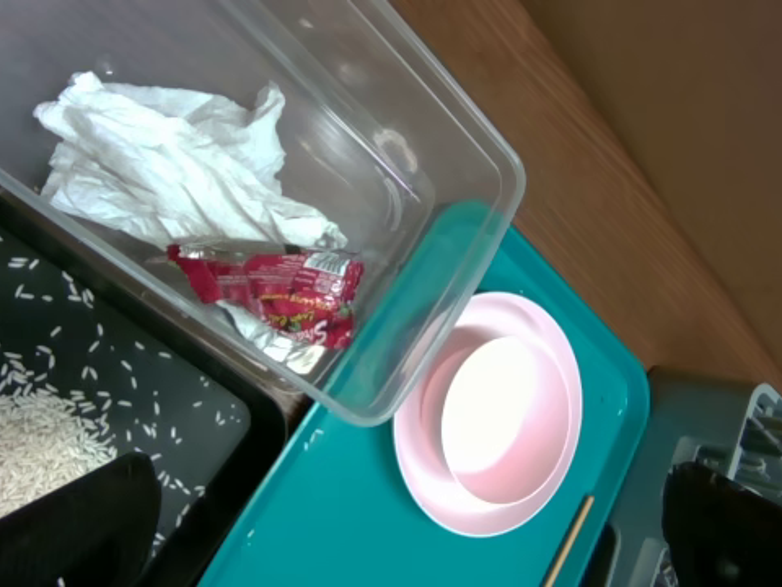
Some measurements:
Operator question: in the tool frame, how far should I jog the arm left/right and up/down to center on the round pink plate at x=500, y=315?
6.8 cm right and 12.9 cm down
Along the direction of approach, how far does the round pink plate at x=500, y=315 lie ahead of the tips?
30.4 cm
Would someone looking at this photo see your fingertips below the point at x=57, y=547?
no
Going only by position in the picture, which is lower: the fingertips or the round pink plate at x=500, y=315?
the fingertips
